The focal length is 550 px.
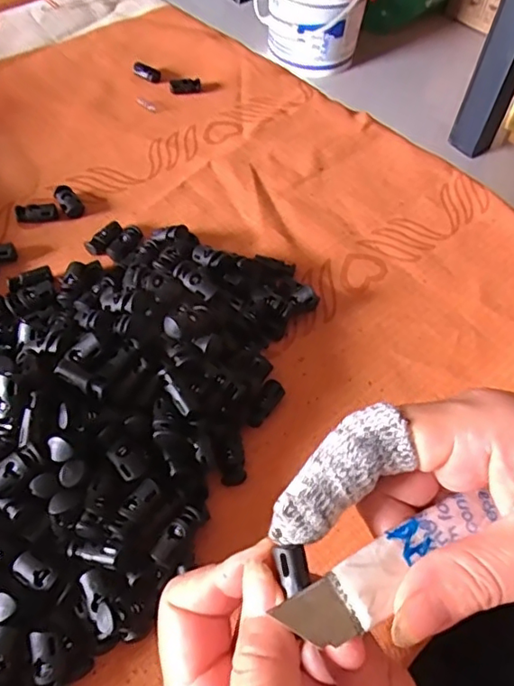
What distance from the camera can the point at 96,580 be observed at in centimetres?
23.5

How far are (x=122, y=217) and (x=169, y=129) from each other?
10.9cm

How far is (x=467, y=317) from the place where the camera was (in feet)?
1.16

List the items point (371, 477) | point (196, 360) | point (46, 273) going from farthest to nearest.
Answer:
point (46, 273) > point (196, 360) > point (371, 477)

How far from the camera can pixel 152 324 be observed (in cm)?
29.7

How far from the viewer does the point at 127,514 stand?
24.1cm

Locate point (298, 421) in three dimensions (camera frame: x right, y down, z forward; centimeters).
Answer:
(2.3, 4.3, 30.4)

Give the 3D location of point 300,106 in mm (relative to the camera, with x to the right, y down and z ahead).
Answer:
(37, -202, 472)

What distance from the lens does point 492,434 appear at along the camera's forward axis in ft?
0.56

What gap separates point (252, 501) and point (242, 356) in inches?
3.00

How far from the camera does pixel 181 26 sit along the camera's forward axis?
0.54 m

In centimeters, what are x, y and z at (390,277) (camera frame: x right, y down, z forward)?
(8.9, -4.4, 36.8)

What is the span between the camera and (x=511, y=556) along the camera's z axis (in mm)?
160

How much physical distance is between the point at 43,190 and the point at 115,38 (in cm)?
22.0

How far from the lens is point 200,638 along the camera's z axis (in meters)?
0.17

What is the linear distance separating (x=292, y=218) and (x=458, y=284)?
0.404 ft

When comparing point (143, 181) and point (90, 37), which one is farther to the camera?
point (90, 37)

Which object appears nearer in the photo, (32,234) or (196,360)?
(196,360)

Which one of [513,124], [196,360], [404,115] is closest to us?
[196,360]

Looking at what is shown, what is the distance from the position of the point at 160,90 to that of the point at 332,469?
0.41m

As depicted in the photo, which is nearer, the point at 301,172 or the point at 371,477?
the point at 371,477

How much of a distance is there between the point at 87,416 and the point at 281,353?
0.12 metres

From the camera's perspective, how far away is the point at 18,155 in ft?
1.39
